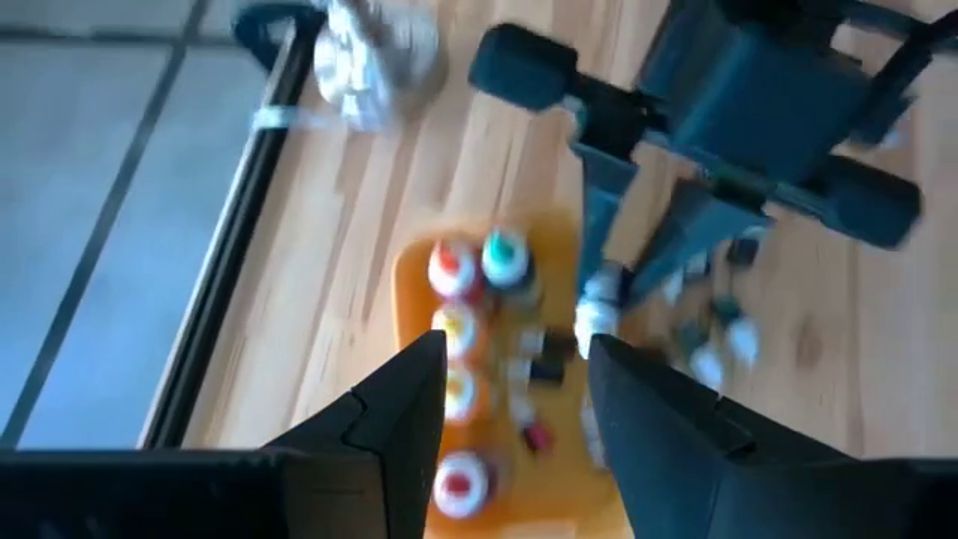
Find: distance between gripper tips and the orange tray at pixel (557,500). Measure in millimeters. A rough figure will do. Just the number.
263
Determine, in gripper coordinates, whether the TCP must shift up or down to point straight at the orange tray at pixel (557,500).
down
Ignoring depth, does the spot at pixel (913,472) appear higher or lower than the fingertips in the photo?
lower
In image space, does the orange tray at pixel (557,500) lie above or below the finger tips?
below
